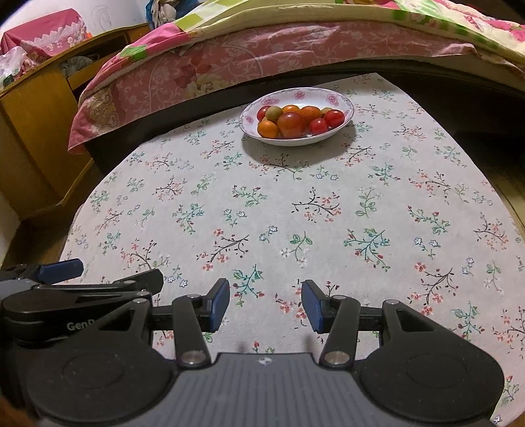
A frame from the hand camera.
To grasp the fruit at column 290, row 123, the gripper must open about 3.9 cm.
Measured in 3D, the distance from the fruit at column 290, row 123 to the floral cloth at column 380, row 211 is 17.1 cm.
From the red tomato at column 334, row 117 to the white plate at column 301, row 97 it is 12.4 cm.
